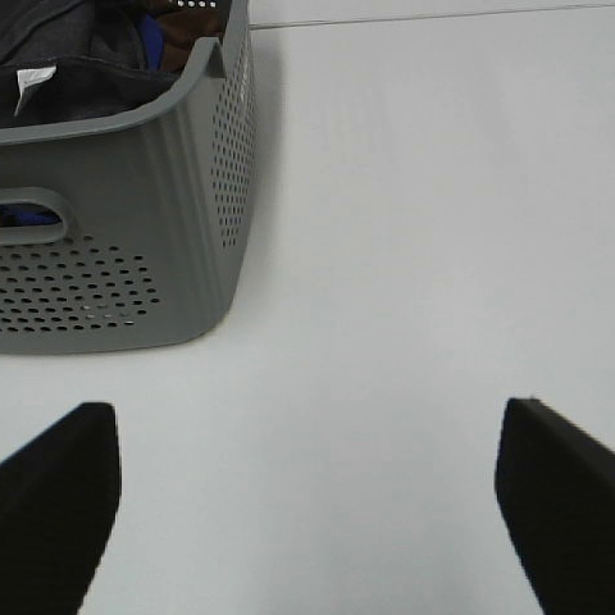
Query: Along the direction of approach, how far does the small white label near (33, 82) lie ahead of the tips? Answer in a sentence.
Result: Depth-wise, along the approach, the small white label near (33, 82) lies in front of the fingers by 0.33 metres.
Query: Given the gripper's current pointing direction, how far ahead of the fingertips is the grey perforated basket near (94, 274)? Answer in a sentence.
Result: The axial distance from the jaws to the grey perforated basket near (94, 274) is 0.23 metres.
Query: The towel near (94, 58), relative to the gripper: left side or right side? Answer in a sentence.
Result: The side of the gripper that the towel near (94, 58) is on is the left.
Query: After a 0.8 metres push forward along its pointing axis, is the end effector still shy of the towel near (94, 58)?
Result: No.
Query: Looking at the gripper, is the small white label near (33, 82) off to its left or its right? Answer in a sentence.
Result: To reach the small white label near (33, 82), the hand has to go left.
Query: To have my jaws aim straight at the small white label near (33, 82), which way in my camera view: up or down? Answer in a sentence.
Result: For the jaws to point directly at the small white label near (33, 82), the camera frame direction is up.
